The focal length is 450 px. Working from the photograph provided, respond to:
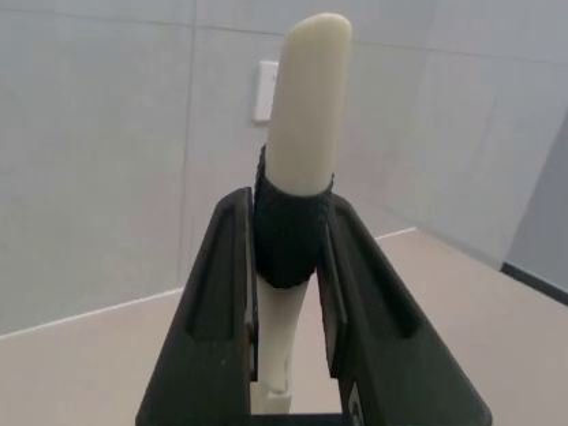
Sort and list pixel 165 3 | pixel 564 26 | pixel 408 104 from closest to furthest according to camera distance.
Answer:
pixel 165 3 < pixel 408 104 < pixel 564 26

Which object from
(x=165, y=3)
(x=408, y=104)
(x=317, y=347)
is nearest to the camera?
(x=165, y=3)

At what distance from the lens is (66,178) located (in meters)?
0.50

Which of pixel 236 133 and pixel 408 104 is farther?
pixel 408 104

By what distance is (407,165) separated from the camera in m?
0.94

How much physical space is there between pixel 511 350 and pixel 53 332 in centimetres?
68.5

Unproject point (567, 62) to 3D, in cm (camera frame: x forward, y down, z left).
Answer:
(120.9, -38.9, -72.9)

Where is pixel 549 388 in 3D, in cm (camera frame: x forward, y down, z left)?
(65.9, 25.5, -38.3)

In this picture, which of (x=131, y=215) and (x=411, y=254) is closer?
(x=131, y=215)

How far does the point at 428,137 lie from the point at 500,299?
35.0 cm

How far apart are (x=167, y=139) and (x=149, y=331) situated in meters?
0.25

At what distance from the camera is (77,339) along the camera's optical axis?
1.743 ft

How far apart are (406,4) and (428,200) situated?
1.538ft

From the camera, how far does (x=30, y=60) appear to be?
427 mm

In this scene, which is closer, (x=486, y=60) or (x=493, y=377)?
(x=493, y=377)

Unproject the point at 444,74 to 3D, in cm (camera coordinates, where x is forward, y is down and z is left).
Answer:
(88.1, -26.4, -30.4)

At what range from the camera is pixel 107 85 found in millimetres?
485

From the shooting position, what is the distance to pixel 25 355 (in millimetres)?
487

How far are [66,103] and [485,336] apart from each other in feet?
2.33

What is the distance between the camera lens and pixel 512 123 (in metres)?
1.16

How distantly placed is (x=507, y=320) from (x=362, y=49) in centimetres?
53.5

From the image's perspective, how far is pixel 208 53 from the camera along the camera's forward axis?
1.795 ft

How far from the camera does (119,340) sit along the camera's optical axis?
21.49 inches
